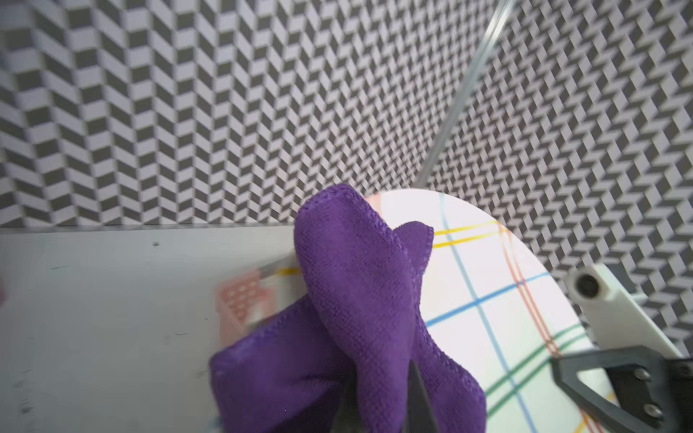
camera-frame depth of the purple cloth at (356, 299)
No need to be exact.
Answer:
approx. 88 mm
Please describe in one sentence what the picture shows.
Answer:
A purple cloth is seen in front of a round white plate with coloured crossing lines on a pale surface, with grey and white patterned walls behind.
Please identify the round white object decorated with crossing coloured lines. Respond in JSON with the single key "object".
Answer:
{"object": "plate"}
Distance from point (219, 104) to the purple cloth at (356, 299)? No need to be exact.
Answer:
approx. 463 mm
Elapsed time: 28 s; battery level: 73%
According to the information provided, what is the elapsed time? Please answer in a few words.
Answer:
28 s
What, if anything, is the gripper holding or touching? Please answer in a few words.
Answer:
A purple cloth.
